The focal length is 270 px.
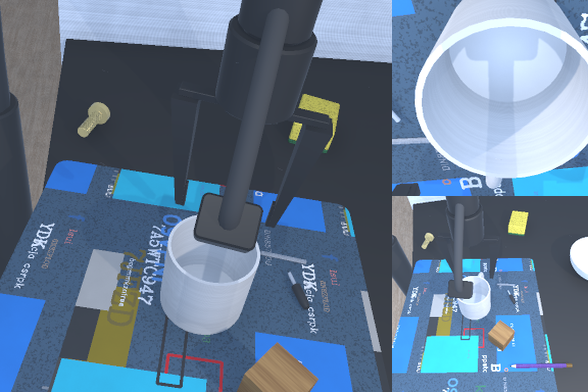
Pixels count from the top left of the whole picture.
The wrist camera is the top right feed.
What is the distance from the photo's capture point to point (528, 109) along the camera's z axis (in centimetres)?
19.5

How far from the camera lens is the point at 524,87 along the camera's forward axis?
204 mm

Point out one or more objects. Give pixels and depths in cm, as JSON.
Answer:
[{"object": "mug", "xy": [509, 85], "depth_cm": 20.3}]

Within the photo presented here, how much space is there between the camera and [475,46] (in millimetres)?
189

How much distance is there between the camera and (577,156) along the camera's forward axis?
0.24 metres

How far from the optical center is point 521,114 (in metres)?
0.19
